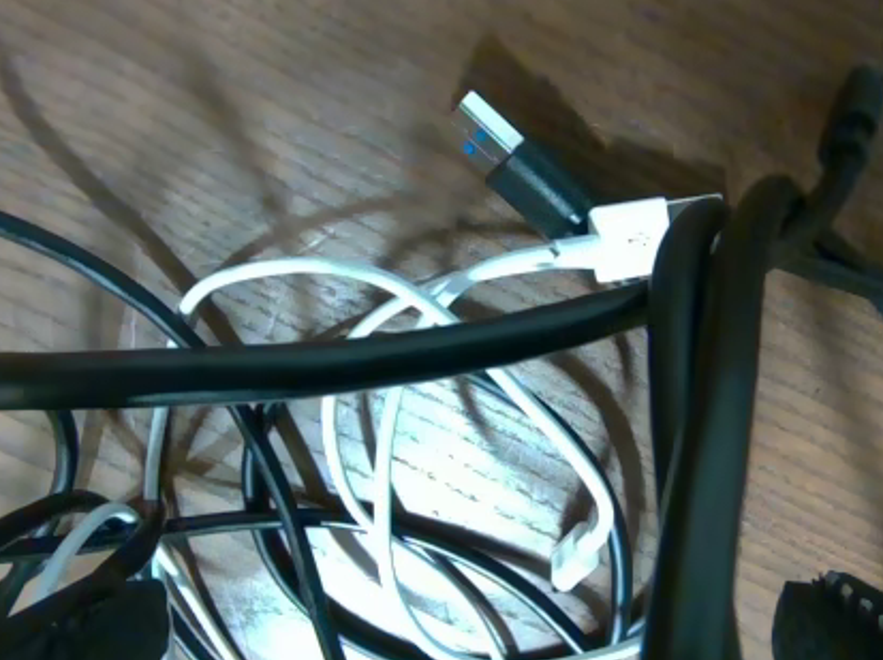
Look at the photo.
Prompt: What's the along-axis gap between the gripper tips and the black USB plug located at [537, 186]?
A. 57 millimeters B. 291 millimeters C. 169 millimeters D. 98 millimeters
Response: A. 57 millimeters

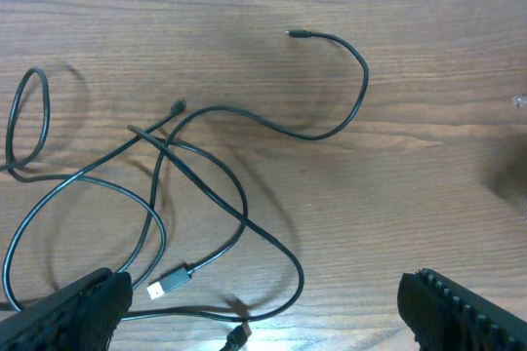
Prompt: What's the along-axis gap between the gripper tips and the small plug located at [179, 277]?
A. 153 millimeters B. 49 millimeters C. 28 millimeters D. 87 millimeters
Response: A. 153 millimeters

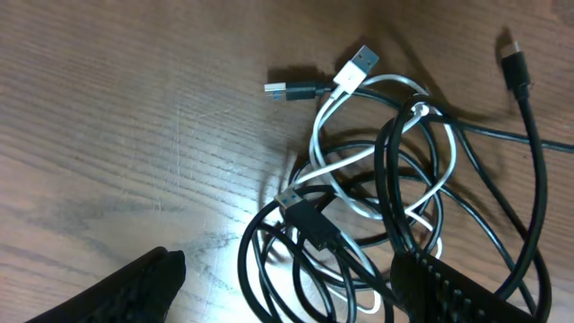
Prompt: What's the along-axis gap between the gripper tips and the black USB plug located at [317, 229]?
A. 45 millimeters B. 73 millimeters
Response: A. 45 millimeters

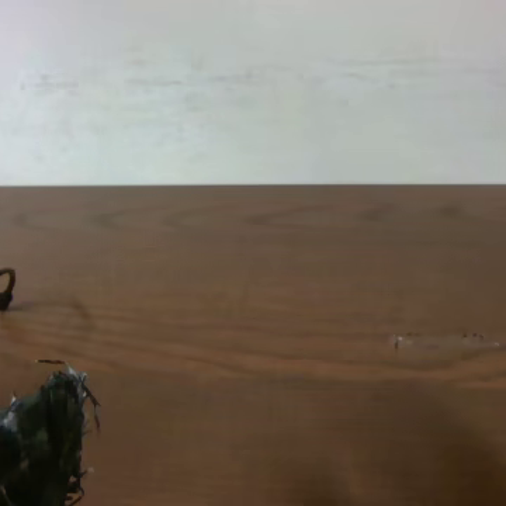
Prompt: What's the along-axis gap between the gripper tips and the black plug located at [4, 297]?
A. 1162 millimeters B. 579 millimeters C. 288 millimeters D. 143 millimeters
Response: C. 288 millimeters

